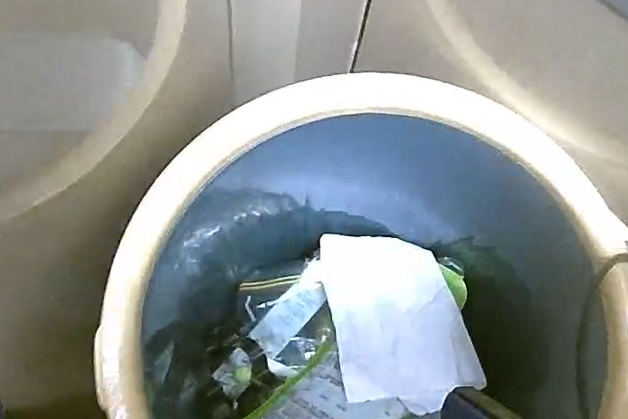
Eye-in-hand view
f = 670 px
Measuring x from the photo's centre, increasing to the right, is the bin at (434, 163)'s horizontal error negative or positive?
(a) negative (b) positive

(b) positive

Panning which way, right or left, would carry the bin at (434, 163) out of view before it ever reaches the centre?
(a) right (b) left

(b) left

